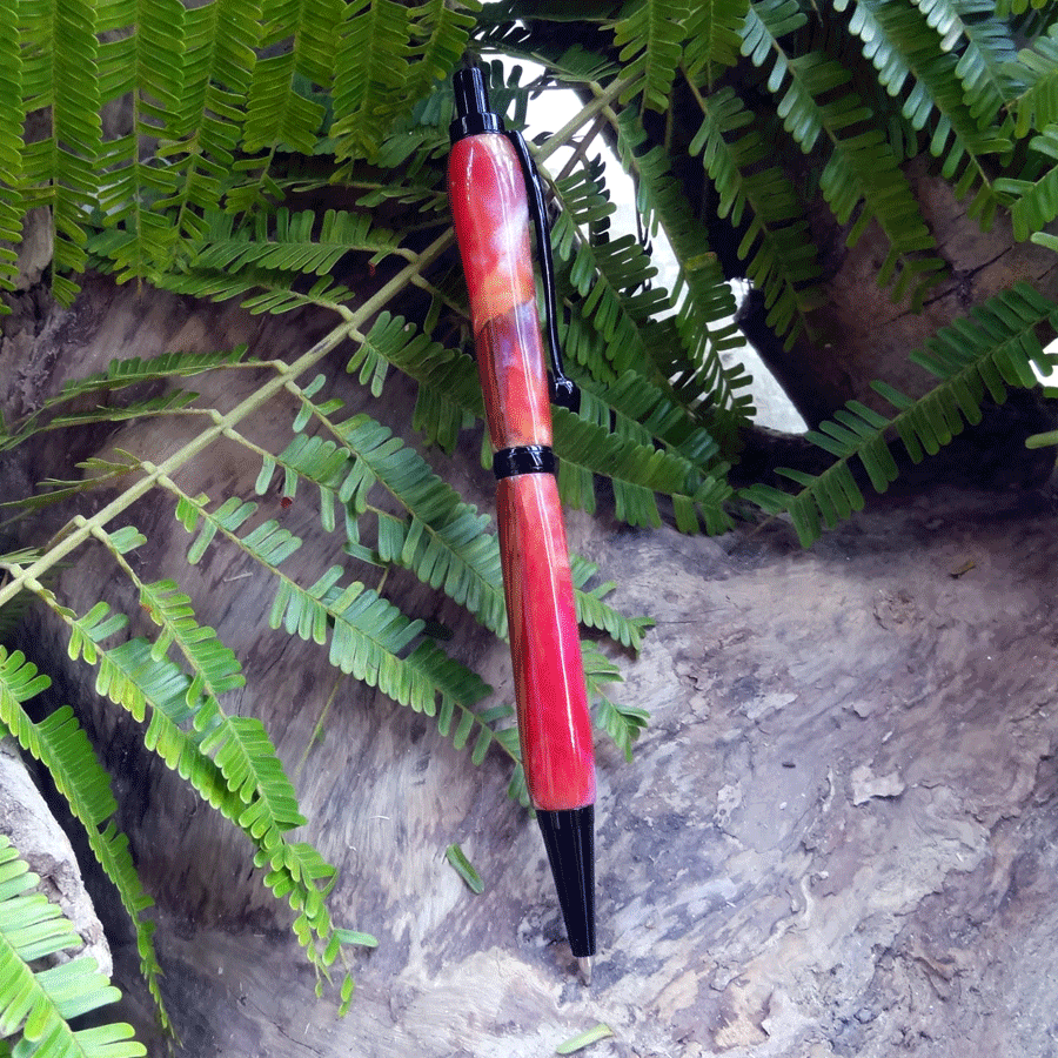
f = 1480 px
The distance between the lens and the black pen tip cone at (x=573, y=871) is 8.4 in.
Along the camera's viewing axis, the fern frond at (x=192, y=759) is 8.1 in out.
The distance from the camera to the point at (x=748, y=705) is 9.6 in.
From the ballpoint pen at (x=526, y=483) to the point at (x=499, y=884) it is 2.5 in.
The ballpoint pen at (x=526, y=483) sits 8.8 in from the camera.
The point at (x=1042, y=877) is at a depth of 8.8 in.
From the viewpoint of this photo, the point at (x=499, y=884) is 9.0 in away.
